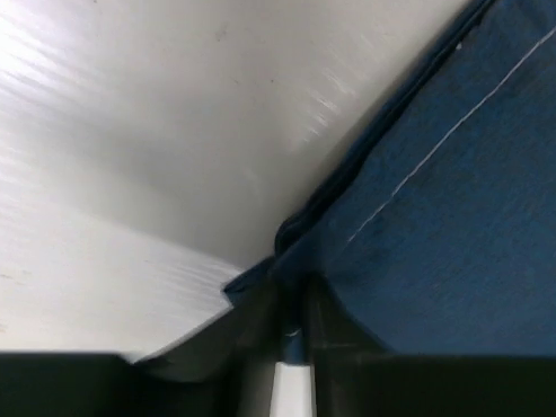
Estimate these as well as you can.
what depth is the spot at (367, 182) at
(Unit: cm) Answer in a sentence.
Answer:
The distance from the camera to the spot at (367, 182) is 12.5 cm.
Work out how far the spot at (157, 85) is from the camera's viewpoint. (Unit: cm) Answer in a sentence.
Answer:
From where the picture was taken, the spot at (157, 85) is about 10.1 cm away.
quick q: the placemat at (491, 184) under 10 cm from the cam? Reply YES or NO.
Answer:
NO
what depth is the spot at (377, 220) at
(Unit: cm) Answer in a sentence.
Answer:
The camera is separated from the spot at (377, 220) by 13.4 cm.
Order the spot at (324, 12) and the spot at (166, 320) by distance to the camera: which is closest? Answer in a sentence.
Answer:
When the spot at (324, 12) and the spot at (166, 320) are compared by distance to the camera, the closer is the spot at (324, 12).
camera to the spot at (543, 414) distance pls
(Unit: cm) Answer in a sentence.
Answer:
The spot at (543, 414) lies at roughly 3.0 cm from the camera.
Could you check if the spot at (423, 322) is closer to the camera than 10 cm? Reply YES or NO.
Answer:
NO
